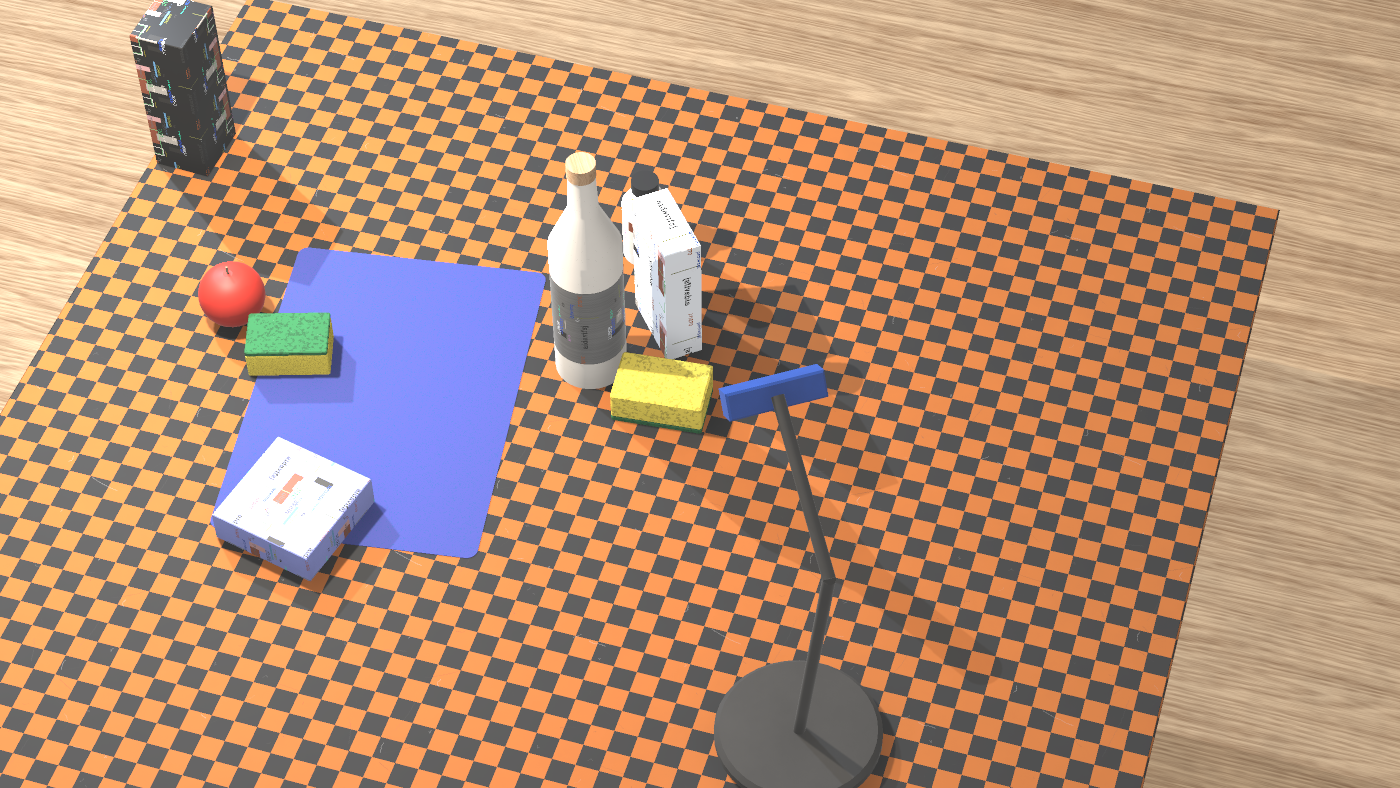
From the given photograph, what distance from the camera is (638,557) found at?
286.0 centimetres

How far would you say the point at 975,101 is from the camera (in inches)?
173.18

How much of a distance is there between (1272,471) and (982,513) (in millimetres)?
1152

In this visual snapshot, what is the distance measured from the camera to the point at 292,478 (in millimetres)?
2878

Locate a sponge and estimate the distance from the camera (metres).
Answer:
(289, 344), 2.993 metres

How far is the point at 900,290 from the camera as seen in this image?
3089 millimetres

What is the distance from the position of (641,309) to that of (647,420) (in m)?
0.15

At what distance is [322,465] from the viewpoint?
288.9 cm

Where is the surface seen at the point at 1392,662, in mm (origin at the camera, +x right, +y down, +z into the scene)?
(907, 352, 3724)

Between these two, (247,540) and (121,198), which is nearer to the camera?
(247,540)

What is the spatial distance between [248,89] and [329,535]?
0.69m

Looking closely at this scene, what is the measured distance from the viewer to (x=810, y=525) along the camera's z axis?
242.8cm

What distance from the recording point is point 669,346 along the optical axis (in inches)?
118.46

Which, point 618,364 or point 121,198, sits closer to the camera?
point 618,364

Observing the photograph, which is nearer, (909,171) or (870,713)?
(870,713)

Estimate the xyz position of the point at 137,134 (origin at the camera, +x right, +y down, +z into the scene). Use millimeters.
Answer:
(-863, -398, 4364)

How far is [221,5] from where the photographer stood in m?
4.55

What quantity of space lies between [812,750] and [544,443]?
1.551 feet
